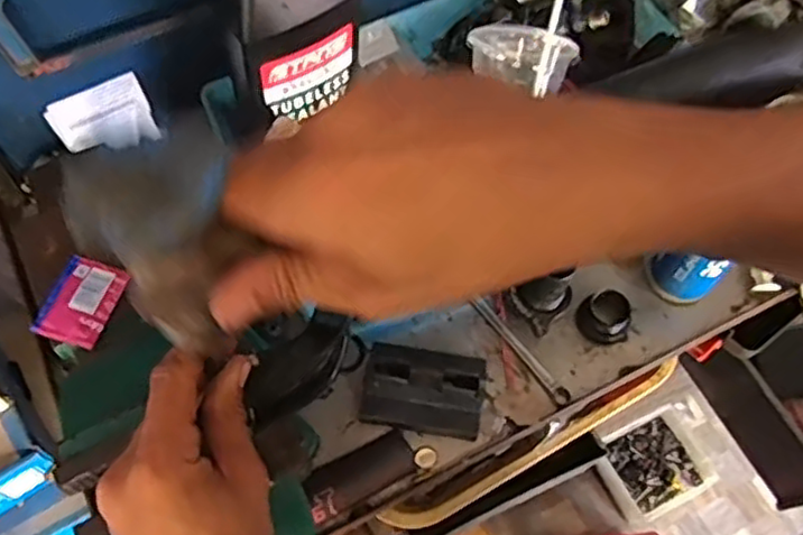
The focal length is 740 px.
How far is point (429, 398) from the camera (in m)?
0.562
